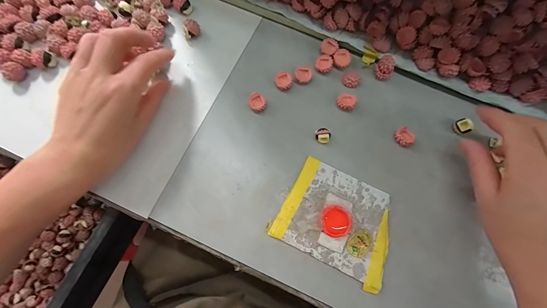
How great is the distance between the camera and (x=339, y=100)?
296 mm

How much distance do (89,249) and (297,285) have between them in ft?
1.189

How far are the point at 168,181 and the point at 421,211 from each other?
0.261m

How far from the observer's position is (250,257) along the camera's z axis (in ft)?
0.861

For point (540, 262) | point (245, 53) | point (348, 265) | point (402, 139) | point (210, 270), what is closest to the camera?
point (540, 262)

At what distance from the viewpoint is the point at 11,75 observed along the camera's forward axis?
29.2 centimetres

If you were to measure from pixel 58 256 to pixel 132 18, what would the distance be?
43.7 centimetres

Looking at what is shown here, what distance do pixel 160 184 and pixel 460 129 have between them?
1.068 ft

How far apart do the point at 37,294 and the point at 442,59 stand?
0.721m

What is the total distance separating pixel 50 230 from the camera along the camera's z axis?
47.4 centimetres

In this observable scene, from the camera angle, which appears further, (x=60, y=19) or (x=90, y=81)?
(x=60, y=19)

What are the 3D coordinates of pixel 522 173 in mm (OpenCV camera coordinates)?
(193, 15, 207)

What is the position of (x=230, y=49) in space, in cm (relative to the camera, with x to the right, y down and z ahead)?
(-5.2, -12.6, 32.1)

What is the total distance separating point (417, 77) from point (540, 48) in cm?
12.2

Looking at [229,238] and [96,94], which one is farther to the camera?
[229,238]

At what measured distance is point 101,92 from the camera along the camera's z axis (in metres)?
0.225

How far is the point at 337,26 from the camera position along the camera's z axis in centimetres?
30.4

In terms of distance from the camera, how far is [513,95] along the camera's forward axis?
0.291 metres

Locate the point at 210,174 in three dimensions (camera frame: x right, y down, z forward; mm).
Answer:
(-67, 22, 282)

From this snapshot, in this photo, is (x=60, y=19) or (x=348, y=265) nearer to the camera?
(x=348, y=265)

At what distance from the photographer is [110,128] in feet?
0.782

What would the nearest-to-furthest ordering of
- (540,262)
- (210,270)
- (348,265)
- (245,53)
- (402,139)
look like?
(540,262) < (348,265) < (402,139) < (245,53) < (210,270)

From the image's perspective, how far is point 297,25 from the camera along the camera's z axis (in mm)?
322
